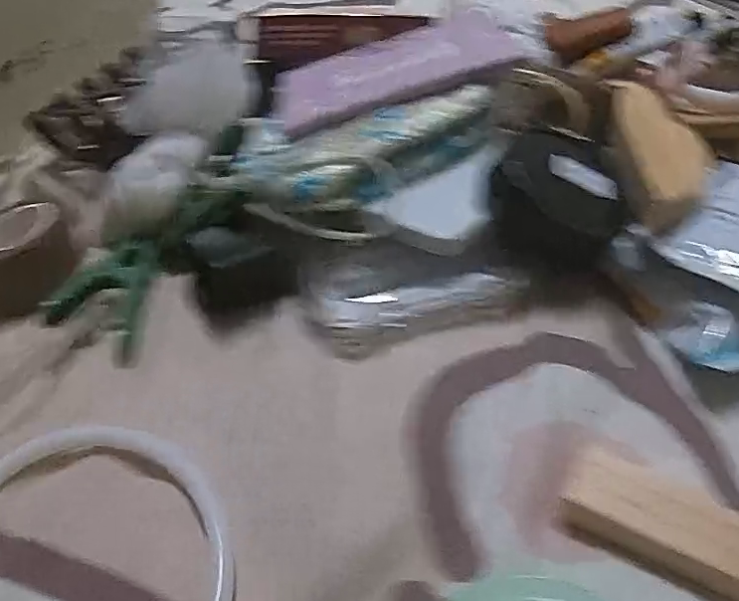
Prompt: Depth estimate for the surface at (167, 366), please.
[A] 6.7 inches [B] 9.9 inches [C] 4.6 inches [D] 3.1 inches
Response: [A] 6.7 inches

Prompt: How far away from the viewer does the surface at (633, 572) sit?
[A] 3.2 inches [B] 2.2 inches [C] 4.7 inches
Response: [C] 4.7 inches

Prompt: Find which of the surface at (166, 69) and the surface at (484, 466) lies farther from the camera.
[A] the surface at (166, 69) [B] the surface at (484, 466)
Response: [A] the surface at (166, 69)

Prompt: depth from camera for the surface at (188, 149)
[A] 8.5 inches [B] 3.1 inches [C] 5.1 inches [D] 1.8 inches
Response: [A] 8.5 inches

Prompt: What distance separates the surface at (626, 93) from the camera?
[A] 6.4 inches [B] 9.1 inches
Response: [B] 9.1 inches

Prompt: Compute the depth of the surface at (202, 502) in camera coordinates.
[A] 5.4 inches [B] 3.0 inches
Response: [A] 5.4 inches

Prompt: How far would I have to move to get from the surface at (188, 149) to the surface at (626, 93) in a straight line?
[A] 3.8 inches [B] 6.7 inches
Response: [B] 6.7 inches

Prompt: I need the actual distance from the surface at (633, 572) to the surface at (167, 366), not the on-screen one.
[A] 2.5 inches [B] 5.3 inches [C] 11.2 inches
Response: [B] 5.3 inches

